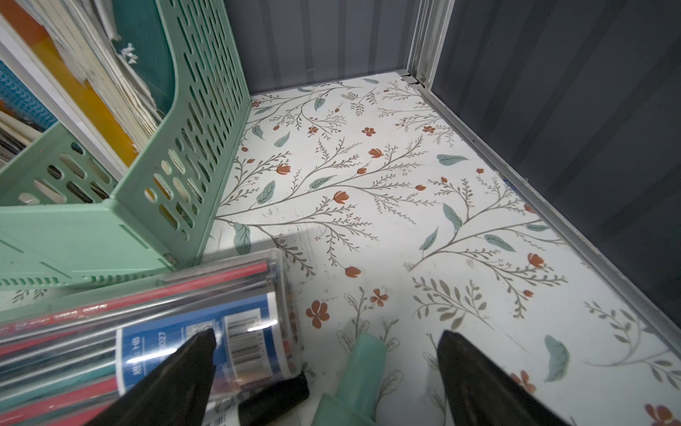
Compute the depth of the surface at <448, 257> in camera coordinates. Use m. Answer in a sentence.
The distance between the lens and the surface at <448, 257> is 0.195 m.

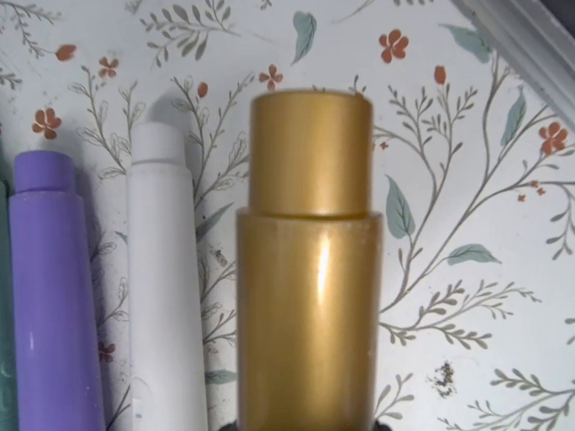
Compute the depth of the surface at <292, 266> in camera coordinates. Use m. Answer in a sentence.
The distance between the lens and the surface at <292, 266> is 0.064 m.

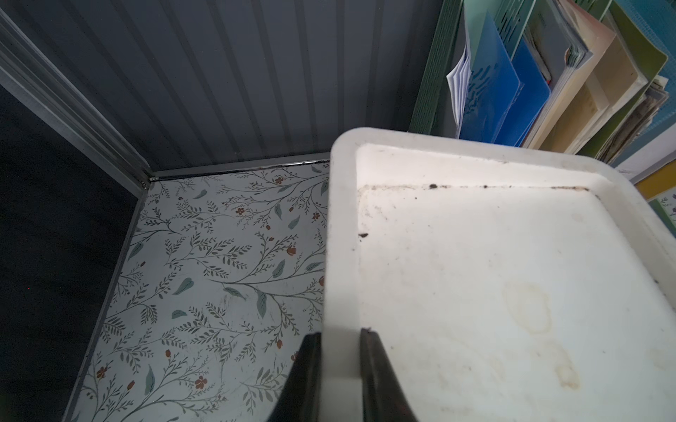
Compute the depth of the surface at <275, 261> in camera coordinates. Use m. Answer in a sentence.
The distance between the lens and the surface at <275, 261> is 0.399 m.

